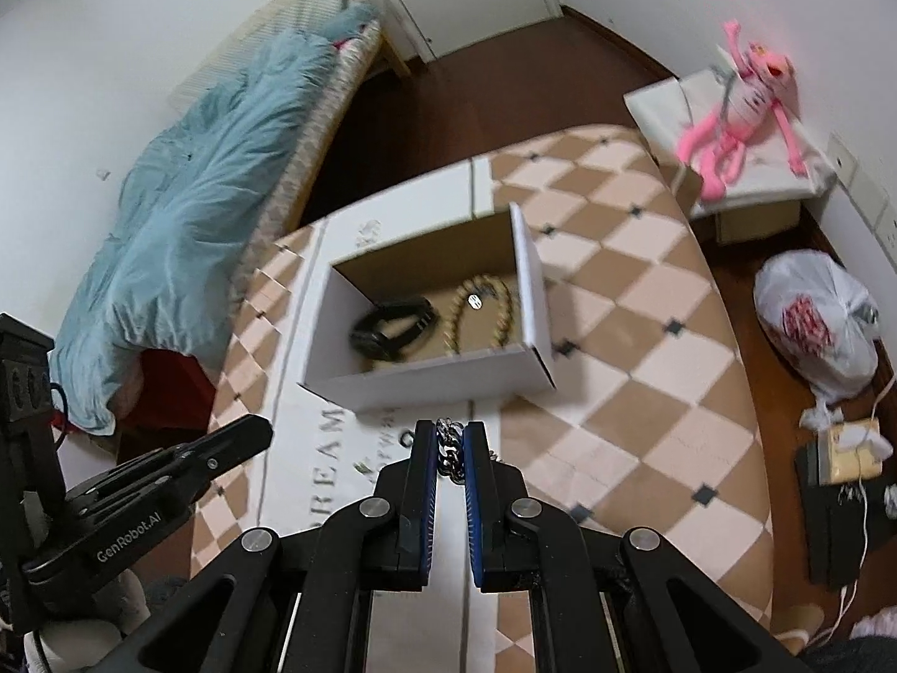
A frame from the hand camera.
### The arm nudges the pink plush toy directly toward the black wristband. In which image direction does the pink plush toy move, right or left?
left

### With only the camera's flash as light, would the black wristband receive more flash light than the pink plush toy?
yes

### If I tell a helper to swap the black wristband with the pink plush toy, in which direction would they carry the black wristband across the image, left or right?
right

